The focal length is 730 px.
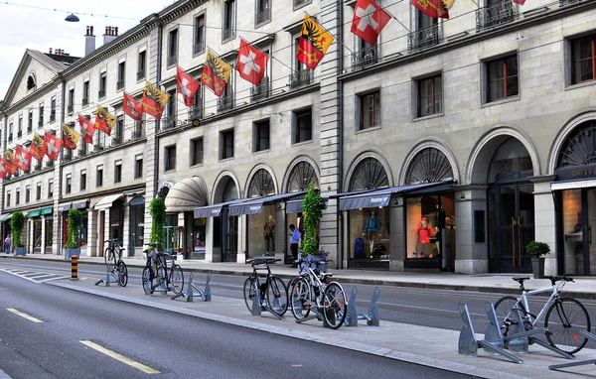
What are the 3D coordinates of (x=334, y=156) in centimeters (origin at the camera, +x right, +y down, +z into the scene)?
(153, -141, 3081)

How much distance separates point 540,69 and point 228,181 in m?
20.6

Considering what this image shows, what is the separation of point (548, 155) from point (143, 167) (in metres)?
30.8

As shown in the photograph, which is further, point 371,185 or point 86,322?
point 371,185

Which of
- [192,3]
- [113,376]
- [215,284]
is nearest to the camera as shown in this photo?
[113,376]

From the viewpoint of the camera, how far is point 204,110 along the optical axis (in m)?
40.9

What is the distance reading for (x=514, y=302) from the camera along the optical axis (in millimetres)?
9062

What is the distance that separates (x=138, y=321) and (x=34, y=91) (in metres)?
61.3

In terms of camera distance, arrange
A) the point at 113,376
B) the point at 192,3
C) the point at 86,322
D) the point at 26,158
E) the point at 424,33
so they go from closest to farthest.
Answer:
the point at 113,376
the point at 86,322
the point at 424,33
the point at 192,3
the point at 26,158

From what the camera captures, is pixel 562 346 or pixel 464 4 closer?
pixel 562 346

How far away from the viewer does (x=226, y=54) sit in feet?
127

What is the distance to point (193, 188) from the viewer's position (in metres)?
40.7

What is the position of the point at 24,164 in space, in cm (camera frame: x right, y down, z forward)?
(-2267, -210, 6031)

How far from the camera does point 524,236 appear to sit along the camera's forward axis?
23703 mm

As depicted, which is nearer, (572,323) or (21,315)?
(572,323)

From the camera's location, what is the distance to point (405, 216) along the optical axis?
2789 centimetres

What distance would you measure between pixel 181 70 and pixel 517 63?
17424 millimetres

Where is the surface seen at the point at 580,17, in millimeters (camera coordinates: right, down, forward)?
(8376, -5108, 21578)

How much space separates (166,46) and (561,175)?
29.4 meters

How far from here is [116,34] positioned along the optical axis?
6425cm

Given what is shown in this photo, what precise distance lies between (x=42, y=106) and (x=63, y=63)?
14.7ft

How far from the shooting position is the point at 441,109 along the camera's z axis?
1036 inches

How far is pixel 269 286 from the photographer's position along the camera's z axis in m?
13.1
